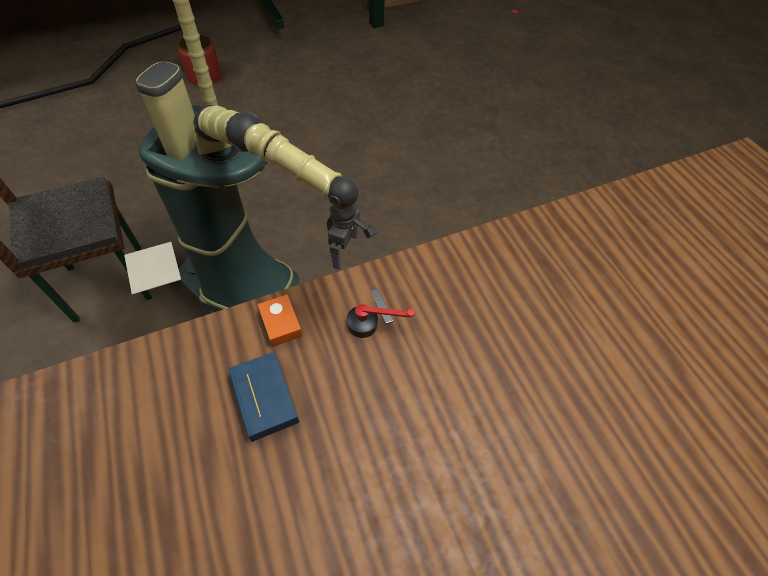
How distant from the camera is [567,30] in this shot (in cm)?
437.2

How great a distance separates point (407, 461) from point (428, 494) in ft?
0.330

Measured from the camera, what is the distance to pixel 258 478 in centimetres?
128.4

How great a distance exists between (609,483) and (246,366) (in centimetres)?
107.1

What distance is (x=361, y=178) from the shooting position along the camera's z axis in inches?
124.74

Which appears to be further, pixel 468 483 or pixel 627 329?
pixel 627 329

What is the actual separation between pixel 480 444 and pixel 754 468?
775 mm

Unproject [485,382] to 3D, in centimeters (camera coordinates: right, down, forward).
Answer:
(31.1, 28.9, 146.7)

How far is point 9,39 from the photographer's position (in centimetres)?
391.5

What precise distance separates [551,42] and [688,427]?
12.712 feet

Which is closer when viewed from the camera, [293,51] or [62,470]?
[62,470]

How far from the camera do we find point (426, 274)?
5.544 ft

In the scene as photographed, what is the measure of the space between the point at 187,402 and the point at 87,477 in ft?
0.981

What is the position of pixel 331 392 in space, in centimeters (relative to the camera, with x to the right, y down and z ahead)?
(-15.6, 31.1, 142.9)

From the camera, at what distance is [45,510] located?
3.999ft

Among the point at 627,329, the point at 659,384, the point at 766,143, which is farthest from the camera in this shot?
the point at 766,143

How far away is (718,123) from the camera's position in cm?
367.2

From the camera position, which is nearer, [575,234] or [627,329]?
[627,329]

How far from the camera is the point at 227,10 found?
4.321m

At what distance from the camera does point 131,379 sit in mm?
1425

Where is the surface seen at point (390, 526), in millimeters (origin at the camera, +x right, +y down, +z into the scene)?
(17, 612, 1231)

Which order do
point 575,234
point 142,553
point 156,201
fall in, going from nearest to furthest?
point 142,553
point 575,234
point 156,201

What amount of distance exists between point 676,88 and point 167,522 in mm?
4568
